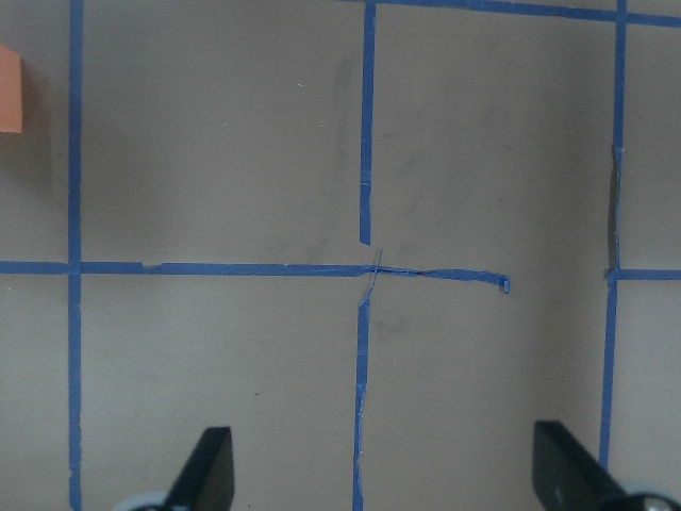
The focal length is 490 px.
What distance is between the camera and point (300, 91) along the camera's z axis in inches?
16.69

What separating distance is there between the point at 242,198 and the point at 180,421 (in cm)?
20.0

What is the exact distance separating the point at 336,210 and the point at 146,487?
29.2cm

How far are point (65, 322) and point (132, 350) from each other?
2.34 inches

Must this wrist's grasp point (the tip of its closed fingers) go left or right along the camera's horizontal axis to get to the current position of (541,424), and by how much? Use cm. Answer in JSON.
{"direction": "right", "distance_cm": 4.5}

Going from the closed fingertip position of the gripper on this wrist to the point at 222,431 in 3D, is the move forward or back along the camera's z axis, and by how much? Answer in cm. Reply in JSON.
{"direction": "back", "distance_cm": 1.8}

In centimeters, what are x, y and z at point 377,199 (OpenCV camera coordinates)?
(3.1, -5.1, 43.6)

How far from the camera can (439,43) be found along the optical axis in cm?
43.5

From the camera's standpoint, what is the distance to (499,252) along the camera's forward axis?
1.481ft

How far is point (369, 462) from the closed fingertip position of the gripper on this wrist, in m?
0.315

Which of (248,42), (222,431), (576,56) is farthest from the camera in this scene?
(576,56)

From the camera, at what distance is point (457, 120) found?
0.440 m

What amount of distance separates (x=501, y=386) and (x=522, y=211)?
164mm

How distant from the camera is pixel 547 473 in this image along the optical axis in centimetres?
13.5

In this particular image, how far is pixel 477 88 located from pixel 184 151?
0.859 ft

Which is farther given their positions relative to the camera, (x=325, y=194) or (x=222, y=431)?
(x=325, y=194)

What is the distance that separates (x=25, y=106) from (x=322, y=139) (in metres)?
0.244

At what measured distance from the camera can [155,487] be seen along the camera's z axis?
1.404 feet

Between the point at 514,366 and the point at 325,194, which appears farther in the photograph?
the point at 514,366

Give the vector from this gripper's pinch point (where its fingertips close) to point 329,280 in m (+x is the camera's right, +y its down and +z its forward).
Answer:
(-0.023, -0.037, 0.275)

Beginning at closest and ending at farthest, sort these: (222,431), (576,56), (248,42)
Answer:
(222,431) → (248,42) → (576,56)

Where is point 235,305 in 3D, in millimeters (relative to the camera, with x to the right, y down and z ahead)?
(-92, 41, 427)

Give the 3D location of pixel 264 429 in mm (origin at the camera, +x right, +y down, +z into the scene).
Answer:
(-68, 152, 436)

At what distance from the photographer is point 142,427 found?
42.4 centimetres

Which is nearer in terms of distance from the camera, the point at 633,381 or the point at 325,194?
the point at 325,194

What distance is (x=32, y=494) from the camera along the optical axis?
1.367 feet

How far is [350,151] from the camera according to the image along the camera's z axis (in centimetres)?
43.2
